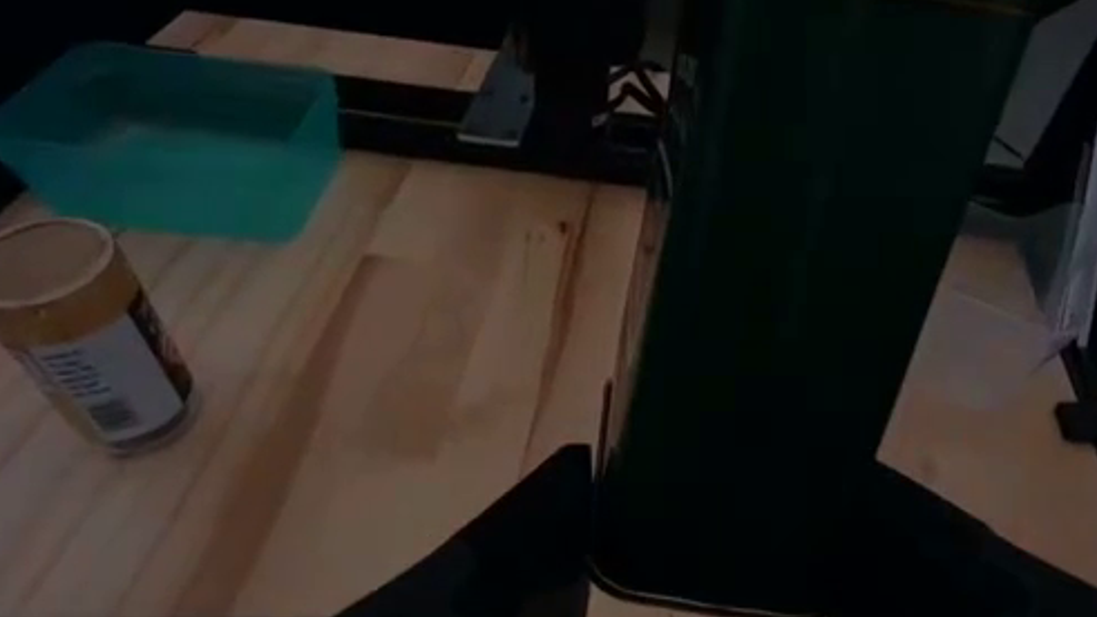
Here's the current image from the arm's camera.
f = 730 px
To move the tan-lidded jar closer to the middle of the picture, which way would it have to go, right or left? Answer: right
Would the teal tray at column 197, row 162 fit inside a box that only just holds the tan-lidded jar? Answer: no
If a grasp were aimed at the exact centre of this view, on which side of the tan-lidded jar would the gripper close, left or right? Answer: right
